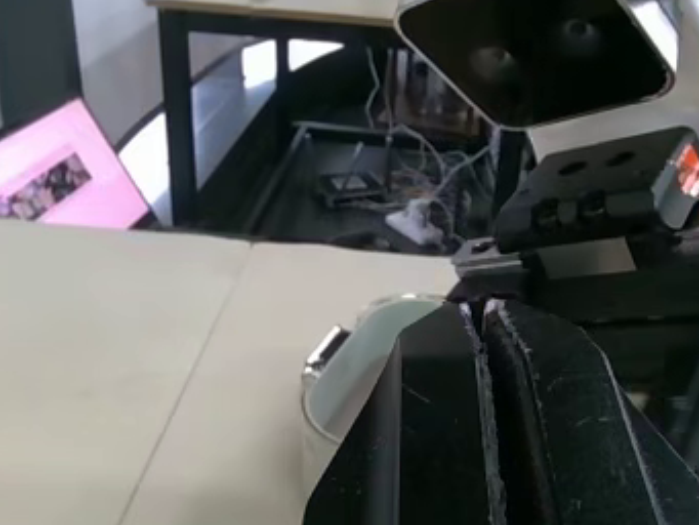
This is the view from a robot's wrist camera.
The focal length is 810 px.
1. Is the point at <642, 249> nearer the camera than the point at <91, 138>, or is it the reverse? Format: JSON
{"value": "point at <642, 249>"}
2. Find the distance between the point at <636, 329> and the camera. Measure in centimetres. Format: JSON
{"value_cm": 15.2}
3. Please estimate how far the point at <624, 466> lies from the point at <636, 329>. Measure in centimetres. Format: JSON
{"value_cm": 9.5}
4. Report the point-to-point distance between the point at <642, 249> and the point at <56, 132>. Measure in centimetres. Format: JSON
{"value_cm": 100.0}
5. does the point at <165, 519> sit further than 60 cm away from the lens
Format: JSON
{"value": false}
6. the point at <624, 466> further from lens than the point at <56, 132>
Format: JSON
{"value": false}
